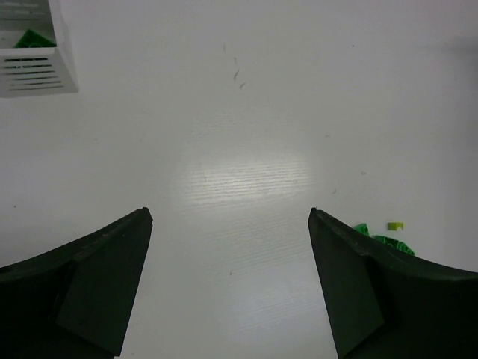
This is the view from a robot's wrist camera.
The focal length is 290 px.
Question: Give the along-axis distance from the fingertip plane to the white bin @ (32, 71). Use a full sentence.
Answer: Along the gripper's pointing direction, the white bin @ (32, 71) lies ahead of the fingertips by 17.1 cm.

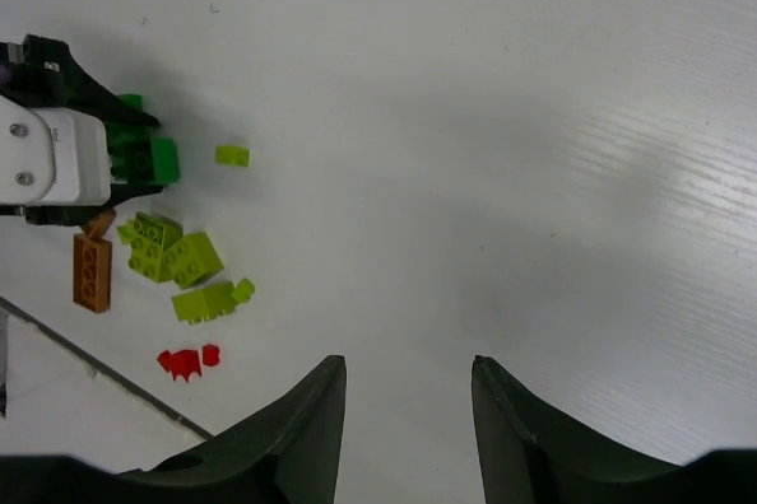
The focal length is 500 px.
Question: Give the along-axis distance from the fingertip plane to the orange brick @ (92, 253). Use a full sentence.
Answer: Along the gripper's pointing direction, the orange brick @ (92, 253) lies ahead of the fingertips by 22.2 cm.

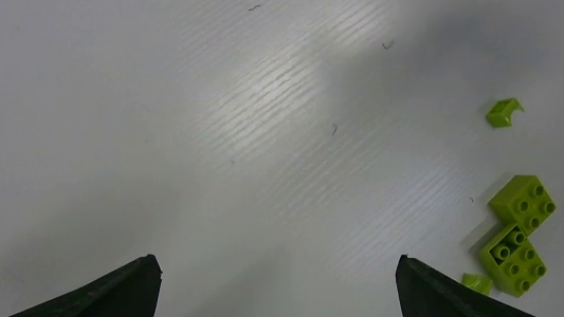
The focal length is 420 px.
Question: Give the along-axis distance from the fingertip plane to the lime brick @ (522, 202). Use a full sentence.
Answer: Along the gripper's pointing direction, the lime brick @ (522, 202) lies ahead of the fingertips by 11.1 cm.

